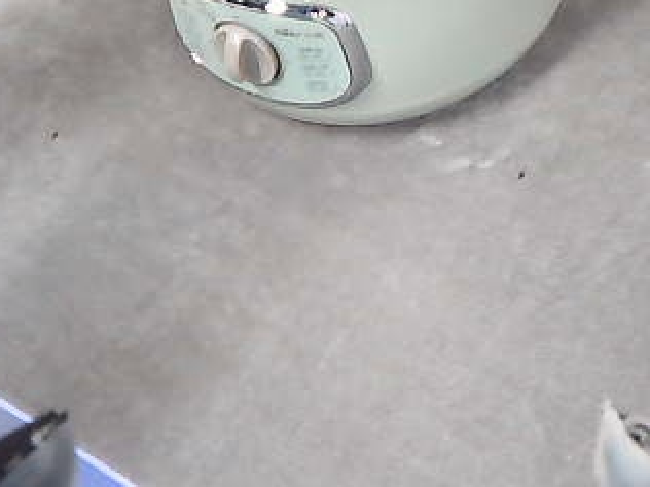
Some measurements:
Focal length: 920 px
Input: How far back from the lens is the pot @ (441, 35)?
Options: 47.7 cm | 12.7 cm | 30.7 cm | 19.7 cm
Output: 47.7 cm
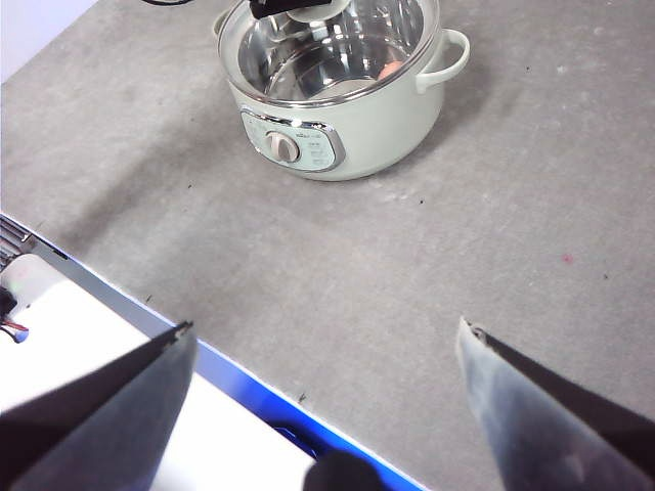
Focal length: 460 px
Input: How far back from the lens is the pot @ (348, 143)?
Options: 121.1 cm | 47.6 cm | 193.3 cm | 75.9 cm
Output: 47.6 cm
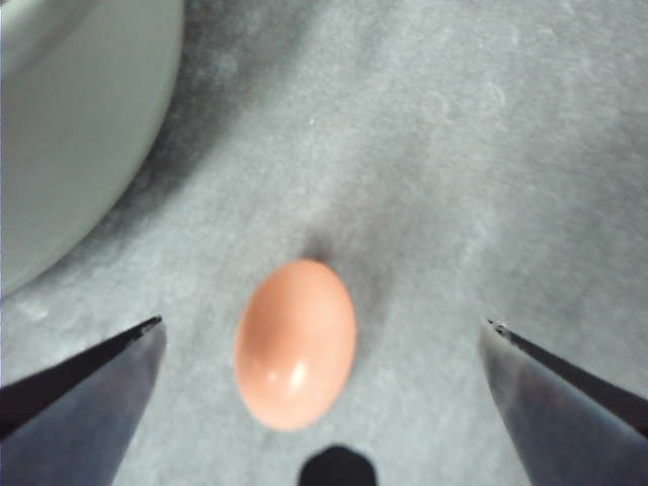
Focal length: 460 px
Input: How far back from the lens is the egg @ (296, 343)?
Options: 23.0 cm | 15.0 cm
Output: 15.0 cm
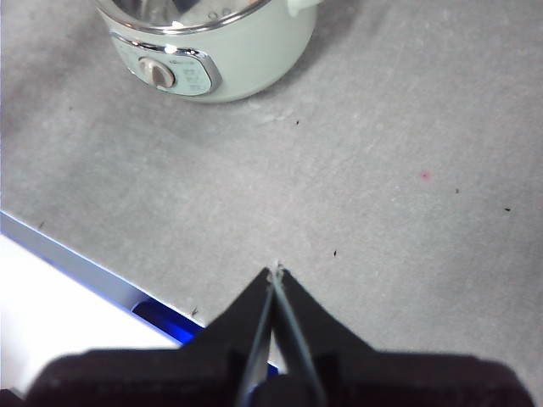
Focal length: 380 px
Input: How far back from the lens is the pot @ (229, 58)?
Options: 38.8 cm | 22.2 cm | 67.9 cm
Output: 38.8 cm
